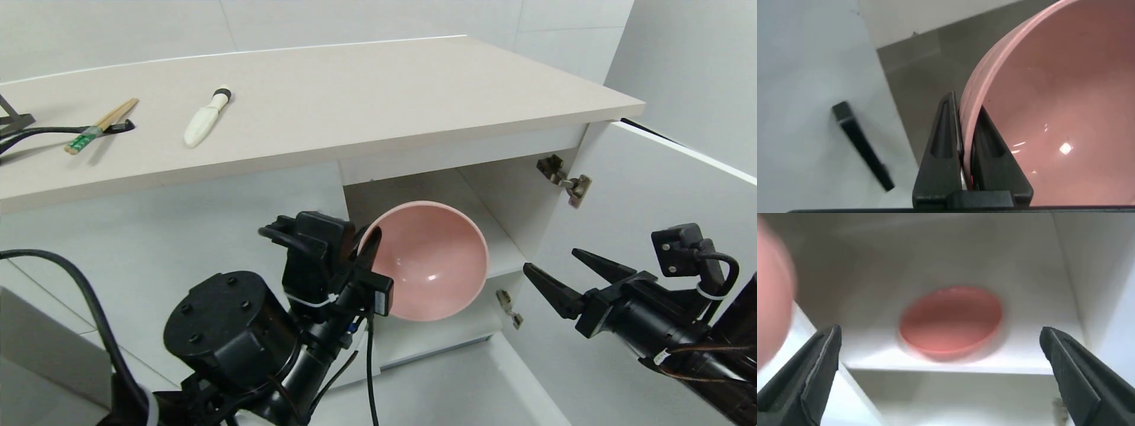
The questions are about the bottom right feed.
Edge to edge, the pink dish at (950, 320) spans 17.2 cm.
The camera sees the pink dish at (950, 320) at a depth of 44.2 cm.
